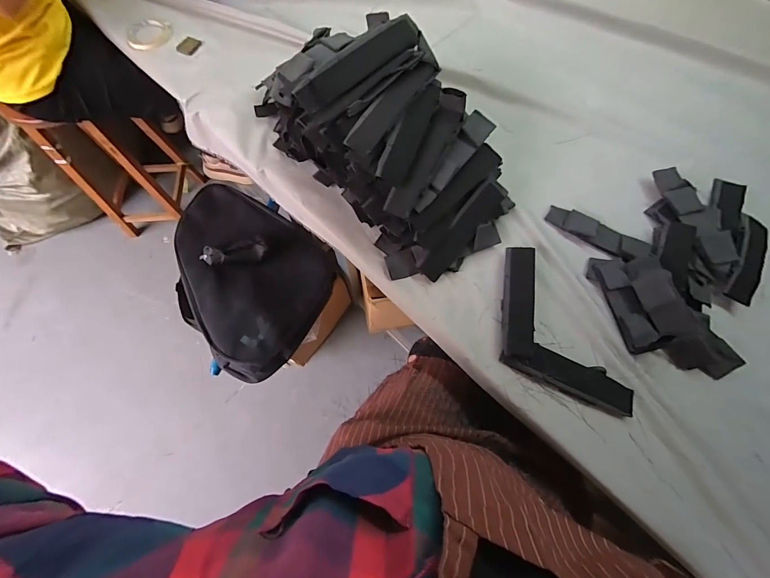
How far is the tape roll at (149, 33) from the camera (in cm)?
80.0
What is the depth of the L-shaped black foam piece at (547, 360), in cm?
54.2
